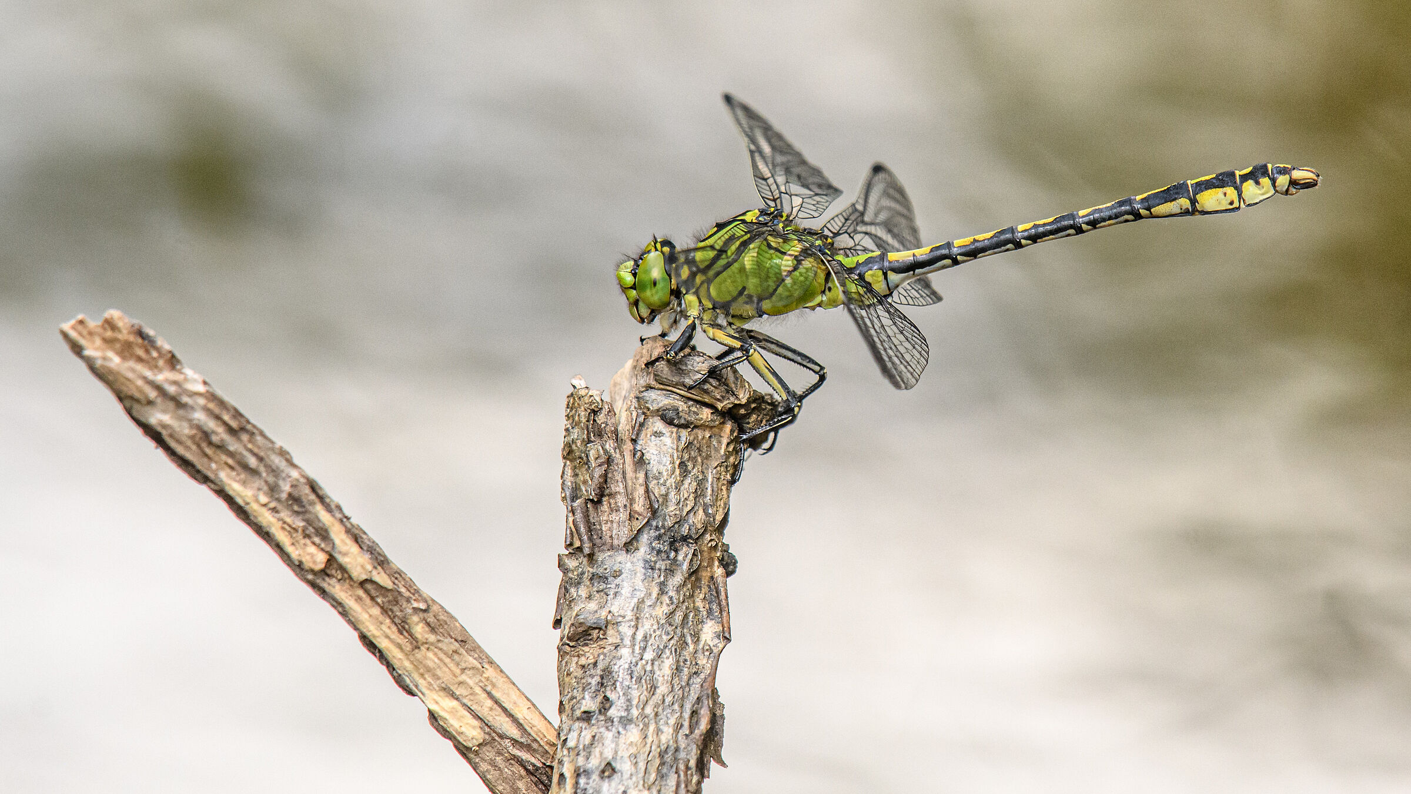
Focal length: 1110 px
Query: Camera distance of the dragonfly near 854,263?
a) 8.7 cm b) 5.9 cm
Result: a) 8.7 cm
